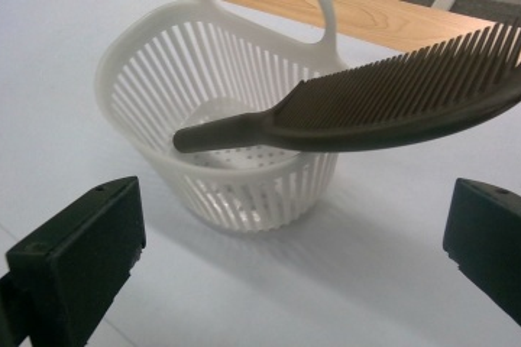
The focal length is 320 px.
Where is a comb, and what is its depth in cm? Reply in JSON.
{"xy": [400, 101], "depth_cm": 10.2}
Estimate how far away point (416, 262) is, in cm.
19.2
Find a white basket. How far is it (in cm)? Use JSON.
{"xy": [197, 68], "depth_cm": 22.9}
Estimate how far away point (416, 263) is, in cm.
19.1
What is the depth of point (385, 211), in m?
0.209
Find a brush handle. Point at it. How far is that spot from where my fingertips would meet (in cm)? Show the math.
Where the fingertips would meet: pixel (289, 191), depth ≈ 11.2 cm
Brush handle: pixel (233, 132), depth ≈ 17.0 cm
Forward = object depth - fingertip depth = 17.0 - 11.2 = 5.8 cm
Right of the fingertips ≈ -2.5 cm
Down from the fingertips ≈ -2.9 cm
Straight-line distance = √(forward² + right² + down²) = √(5.8² + (-2.5)² + (-2.9)²) = 6.9 cm
